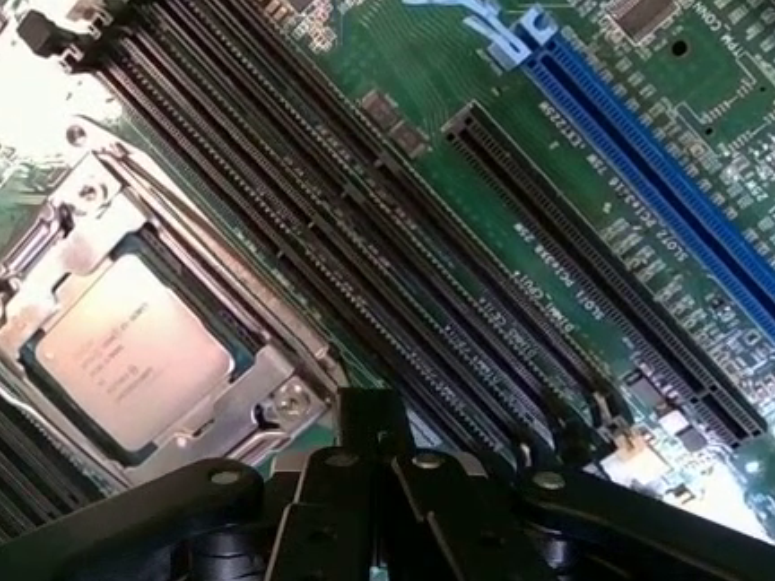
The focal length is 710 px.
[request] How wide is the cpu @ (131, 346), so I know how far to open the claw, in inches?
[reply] about 1.5 in
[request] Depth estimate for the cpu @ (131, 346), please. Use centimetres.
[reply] about 17.2 cm
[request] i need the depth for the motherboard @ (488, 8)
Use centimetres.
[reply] about 12.7 cm
